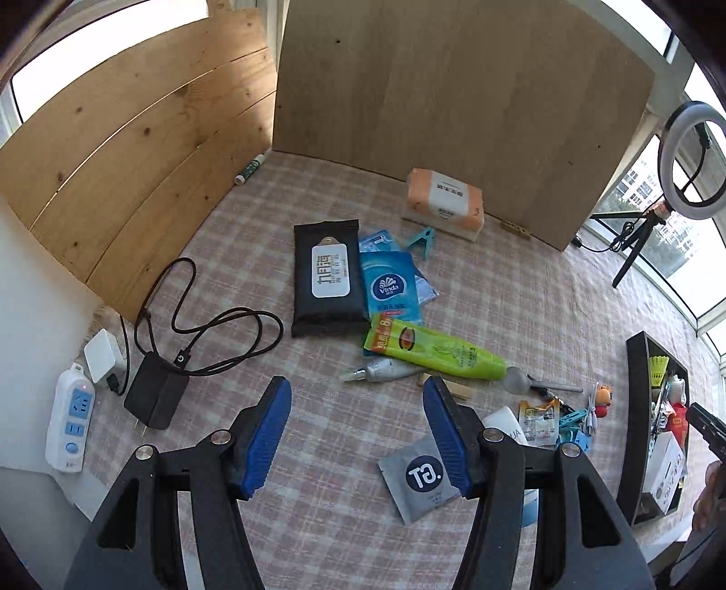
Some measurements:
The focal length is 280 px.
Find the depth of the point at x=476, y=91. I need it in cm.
27.6 centimeters
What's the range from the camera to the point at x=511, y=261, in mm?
373 millimeters
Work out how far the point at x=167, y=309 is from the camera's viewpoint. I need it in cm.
27.2 centimeters
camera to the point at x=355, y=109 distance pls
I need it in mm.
345 millimeters
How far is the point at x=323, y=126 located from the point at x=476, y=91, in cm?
24.1 centimeters
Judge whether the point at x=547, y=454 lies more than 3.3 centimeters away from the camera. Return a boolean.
true
